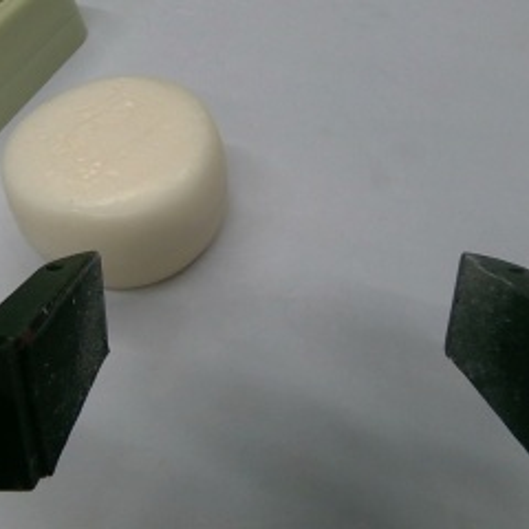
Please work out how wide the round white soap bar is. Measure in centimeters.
Approx. 6.1 cm

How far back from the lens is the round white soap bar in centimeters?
Approx. 13.3 cm

